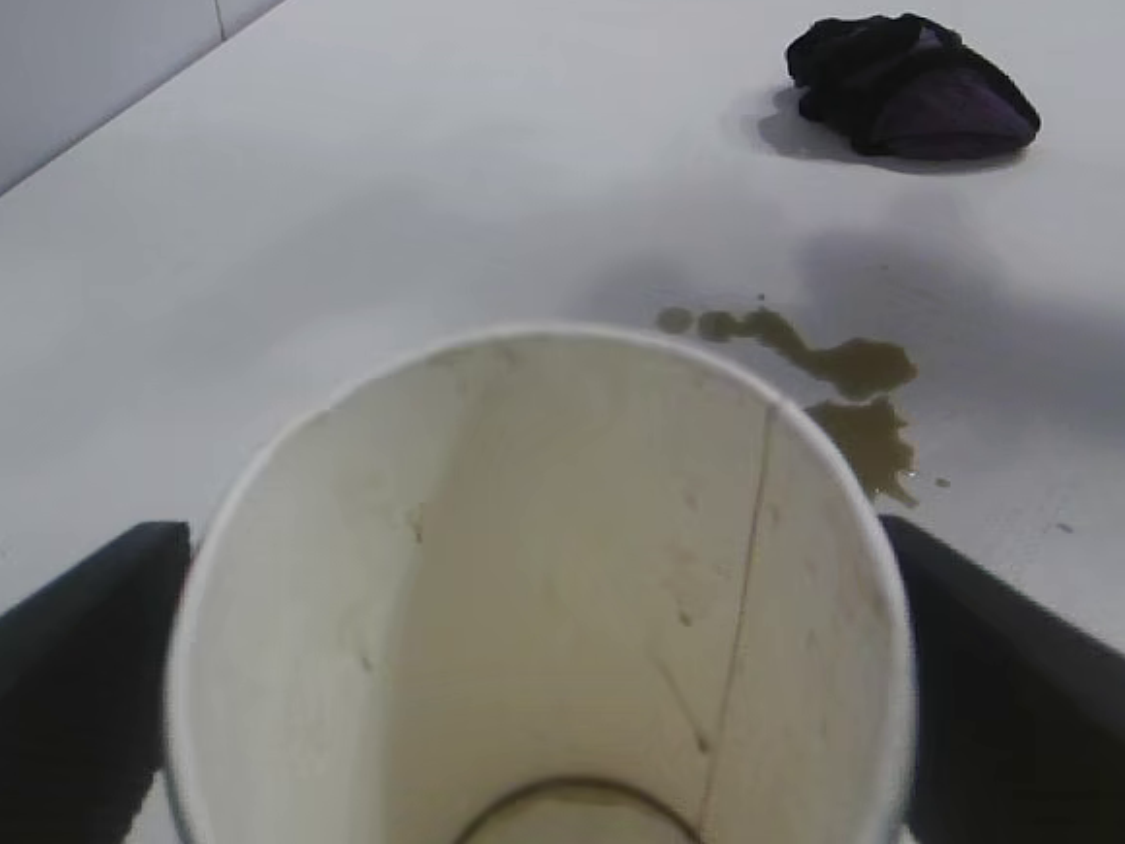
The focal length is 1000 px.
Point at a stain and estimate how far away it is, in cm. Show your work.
Location: (862, 367)
Endpoints: (696, 322), (907, 381)
Size in the image = √((907 − 696)² + (381 − 322)²) = 219 px
Actual size ≈ 6.5 cm
Distance from the camera = focal length × actual size / size in the image = 1000 × 6.5 / 219 = 29.7 cm
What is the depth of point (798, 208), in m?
0.35
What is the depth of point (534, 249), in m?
0.34
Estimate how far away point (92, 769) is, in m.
0.10
